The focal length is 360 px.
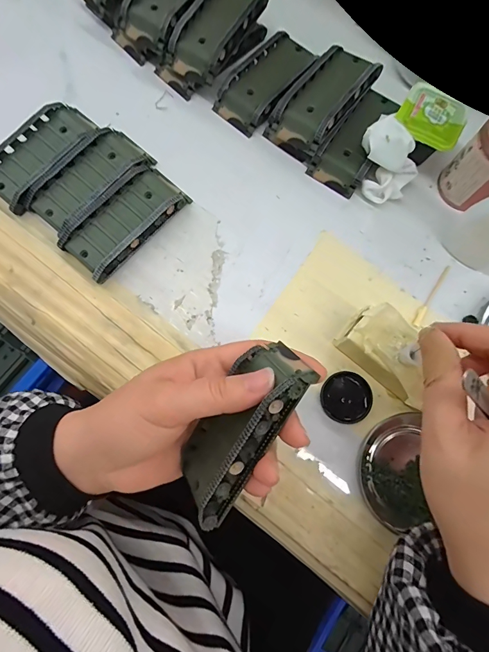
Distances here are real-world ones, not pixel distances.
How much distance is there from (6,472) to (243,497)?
0.475 ft

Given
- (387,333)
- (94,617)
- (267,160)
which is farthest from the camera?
(267,160)

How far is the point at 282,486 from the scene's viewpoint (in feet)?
0.820

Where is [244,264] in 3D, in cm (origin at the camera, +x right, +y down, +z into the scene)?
(0.0, -4.9, 28.5)

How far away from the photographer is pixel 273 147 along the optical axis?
0.310 m

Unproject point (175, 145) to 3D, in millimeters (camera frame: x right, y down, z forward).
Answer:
(-59, -153, 310)

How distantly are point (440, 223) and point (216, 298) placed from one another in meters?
0.195

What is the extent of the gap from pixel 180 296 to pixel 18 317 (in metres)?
0.117

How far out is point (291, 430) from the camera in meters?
0.180

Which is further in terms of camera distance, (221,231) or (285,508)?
(221,231)

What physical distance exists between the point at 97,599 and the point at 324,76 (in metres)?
0.380

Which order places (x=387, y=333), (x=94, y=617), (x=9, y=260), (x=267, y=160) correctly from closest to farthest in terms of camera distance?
(x=94, y=617) → (x=387, y=333) → (x=9, y=260) → (x=267, y=160)

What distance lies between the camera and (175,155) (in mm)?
309

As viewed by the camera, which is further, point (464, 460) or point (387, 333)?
point (387, 333)

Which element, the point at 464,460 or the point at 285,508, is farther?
the point at 285,508

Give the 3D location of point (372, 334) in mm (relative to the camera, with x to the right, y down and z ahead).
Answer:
(85, 6, 241)

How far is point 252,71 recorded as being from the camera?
12.20 inches

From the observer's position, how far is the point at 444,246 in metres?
0.294

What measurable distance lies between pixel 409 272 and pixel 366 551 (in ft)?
0.669

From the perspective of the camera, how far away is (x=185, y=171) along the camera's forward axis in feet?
0.999

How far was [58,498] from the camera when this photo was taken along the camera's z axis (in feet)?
0.736

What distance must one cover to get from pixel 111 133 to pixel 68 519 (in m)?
0.285

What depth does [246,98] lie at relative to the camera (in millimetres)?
305
